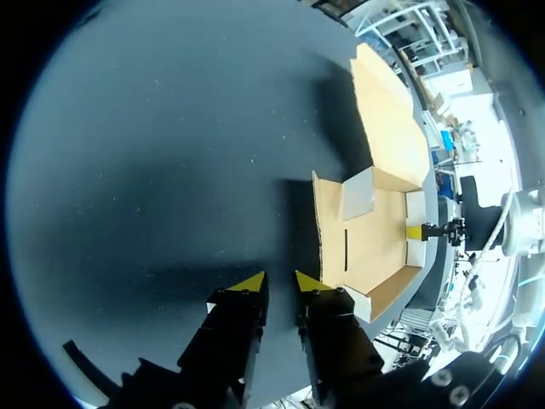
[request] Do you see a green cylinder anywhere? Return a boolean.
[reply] false
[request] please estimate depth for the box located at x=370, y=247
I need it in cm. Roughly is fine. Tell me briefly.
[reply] The box located at x=370, y=247 sits about 20 centimetres away.
